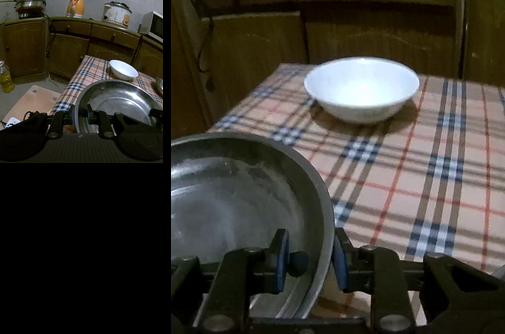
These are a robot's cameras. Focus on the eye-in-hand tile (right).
Nearer to camera: the white bowl at (362, 93), or the checked table at (447, 170)?

The checked table

What's the camera depth reading for the spot at (257, 152), in meters?

0.219 metres

When you look at this photo, can you tell me which of the two, the spot at (224, 288) or the spot at (301, 16), is positioned farther away from the camera that took it?

The spot at (301, 16)

